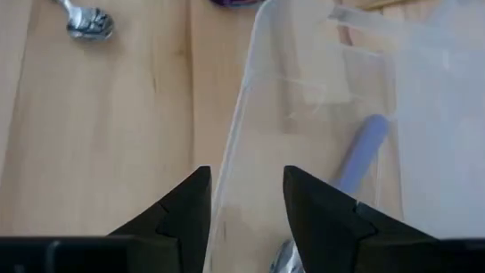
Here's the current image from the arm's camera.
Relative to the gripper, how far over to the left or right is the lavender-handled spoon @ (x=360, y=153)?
right 97 mm
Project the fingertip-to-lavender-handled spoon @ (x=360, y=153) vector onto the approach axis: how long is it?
110 mm
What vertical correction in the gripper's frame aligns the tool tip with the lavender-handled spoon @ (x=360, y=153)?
down 44 mm
